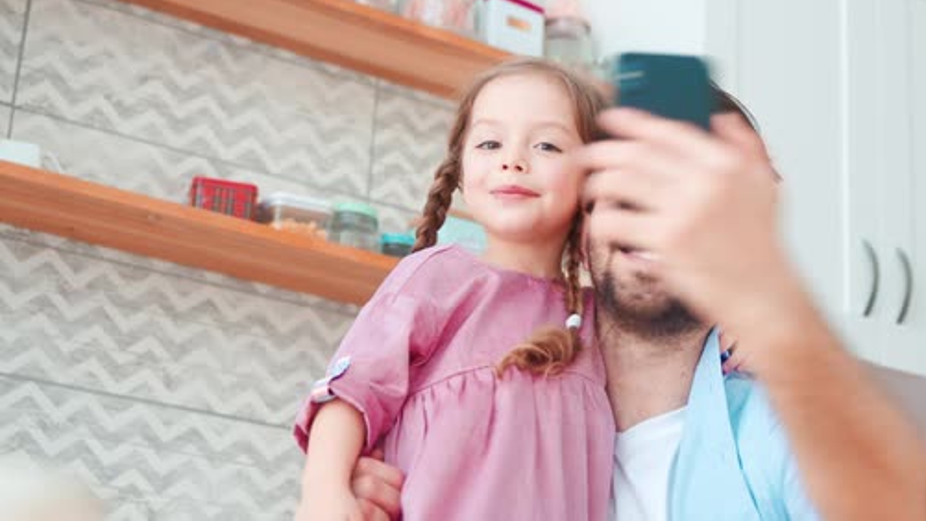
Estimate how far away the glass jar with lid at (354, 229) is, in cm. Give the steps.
Endpoints: (329, 227), (379, 227)
Real size ≈ 8.9 cm
Apparent size = 379 − 329 = 50 px
Focal length ≈ 1550 px
Depth = focal length × real size / apparent size = 1550 × 8.9 / 50 = 275.9 cm
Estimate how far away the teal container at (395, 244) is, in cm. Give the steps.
Endpoints: (379, 243), (414, 243)
Real size ≈ 6.2 cm
Apparent size = 414 − 379 = 35 px
Depth = focal length × real size / apparent size = 1550 × 6.2 / 35 = 274.6 cm
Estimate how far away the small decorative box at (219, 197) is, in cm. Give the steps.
Endpoints: (188, 191), (258, 203)
Real size ≈ 12.1 cm
Apparent size = √((258 − 188)² + (203 − 191)²) = 71 px
Depth = focal length × real size / apparent size = 1550 × 12.1 / 71 = 264.2 cm
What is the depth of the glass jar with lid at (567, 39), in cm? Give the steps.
Endpoints: (569, 0), (569, 66)
Real size ≈ 14.0 cm
Apparent size = 66 − 0 = 66 px
Depth = focal length × real size / apparent size = 1550 × 14.0 / 66 = 328.8 cm
